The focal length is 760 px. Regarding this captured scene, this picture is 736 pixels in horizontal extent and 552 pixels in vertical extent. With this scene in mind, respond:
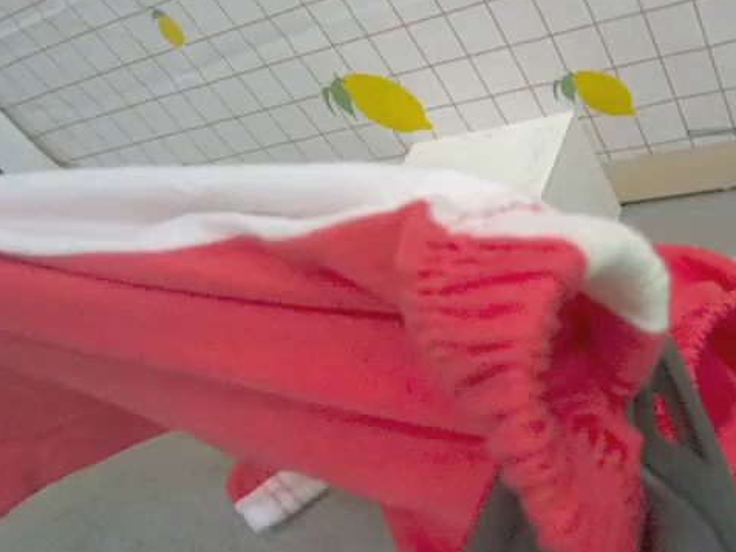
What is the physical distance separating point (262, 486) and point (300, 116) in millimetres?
660

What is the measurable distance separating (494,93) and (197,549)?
1.850 feet

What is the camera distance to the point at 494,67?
71.9 centimetres

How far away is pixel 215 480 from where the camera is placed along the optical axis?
1.011 ft

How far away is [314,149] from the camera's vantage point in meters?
0.926

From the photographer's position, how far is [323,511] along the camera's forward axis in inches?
10.32

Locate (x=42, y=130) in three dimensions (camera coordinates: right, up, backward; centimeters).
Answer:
(-39.6, 18.4, -110.4)

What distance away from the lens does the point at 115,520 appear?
325 mm

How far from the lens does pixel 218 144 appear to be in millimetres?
989

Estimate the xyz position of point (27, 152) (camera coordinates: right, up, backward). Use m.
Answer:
(-0.432, 0.163, -1.152)

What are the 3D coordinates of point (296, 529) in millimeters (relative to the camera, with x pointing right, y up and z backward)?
(-22, -83, -265)

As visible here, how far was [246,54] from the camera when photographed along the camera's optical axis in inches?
33.53

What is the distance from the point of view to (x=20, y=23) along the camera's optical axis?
3.147 ft

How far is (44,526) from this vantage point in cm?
35.0
